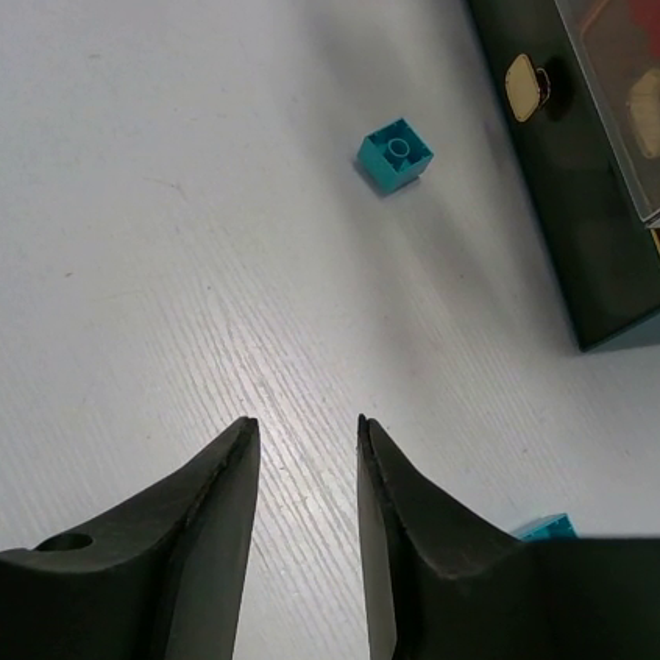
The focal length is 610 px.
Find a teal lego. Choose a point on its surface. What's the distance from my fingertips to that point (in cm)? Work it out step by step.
Where the fingertips would meet: pixel (306, 433), depth ≈ 14.9 cm
Teal lego: pixel (392, 153), depth ≈ 36.5 cm
Forward = object depth - fingertip depth = 36.5 - 14.9 = 21.6 cm
Right of the fingertips ≈ 4.2 cm
Down from the fingertips ≈ -14.3 cm
Straight-line distance = √(forward² + right² + down²) = √(21.6² + 4.2² + (-14.3)²) = 26.2 cm
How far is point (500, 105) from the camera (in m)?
0.427
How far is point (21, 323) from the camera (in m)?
0.303
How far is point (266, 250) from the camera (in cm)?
34.8
